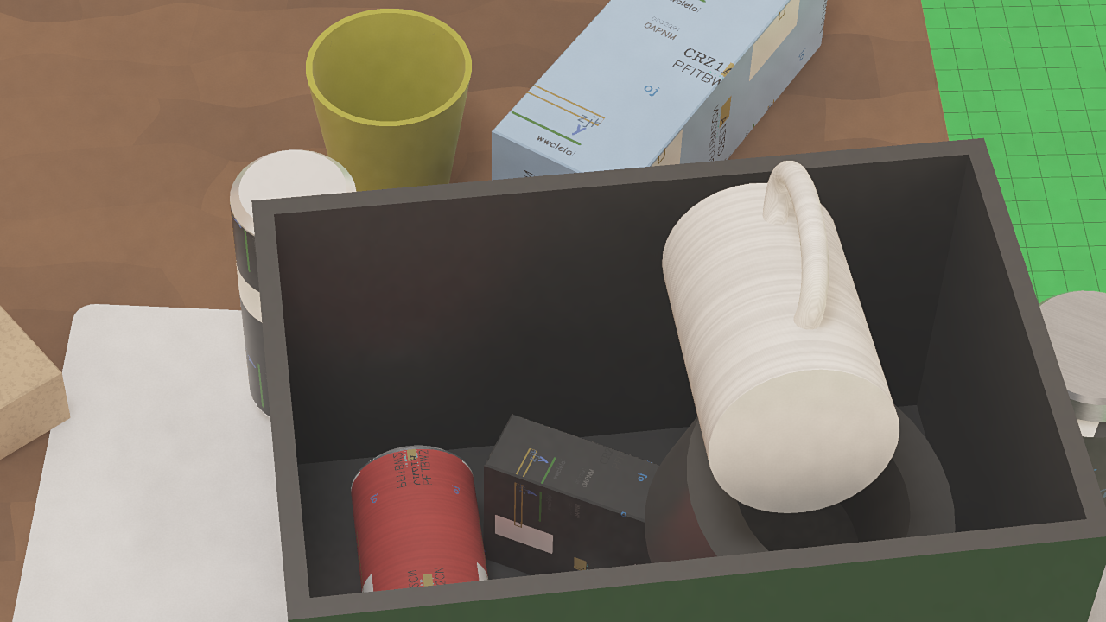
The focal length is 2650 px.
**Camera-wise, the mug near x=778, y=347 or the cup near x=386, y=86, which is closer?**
the mug

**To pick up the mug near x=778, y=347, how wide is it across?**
2.8 in

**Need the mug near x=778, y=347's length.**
5.2 in

